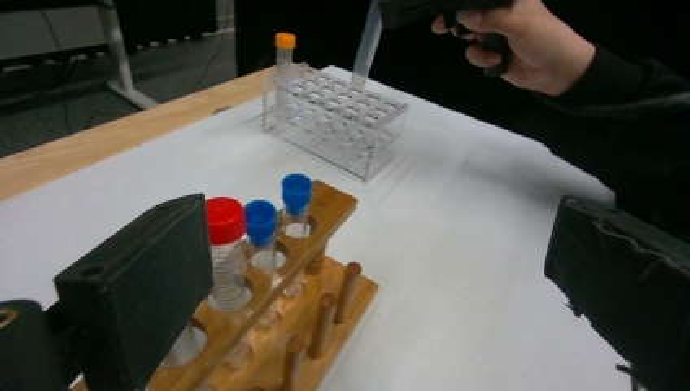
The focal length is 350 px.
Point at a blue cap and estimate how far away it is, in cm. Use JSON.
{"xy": [259, 209], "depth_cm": 16.6}
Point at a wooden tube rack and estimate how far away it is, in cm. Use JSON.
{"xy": [207, 373], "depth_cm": 14.8}
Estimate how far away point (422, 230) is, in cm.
35.7
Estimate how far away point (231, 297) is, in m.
0.167
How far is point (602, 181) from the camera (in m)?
0.402
